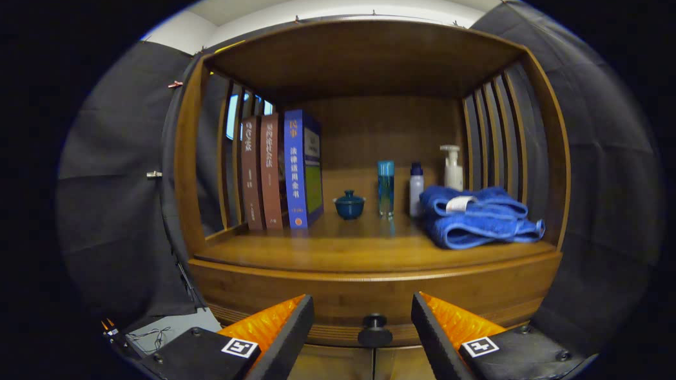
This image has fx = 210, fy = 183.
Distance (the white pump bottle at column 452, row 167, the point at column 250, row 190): 434 mm
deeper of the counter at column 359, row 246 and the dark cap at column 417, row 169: the dark cap
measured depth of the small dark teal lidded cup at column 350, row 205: 438 mm
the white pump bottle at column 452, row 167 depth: 421 mm
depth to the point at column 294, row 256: 256 mm
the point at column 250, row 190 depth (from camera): 399 mm
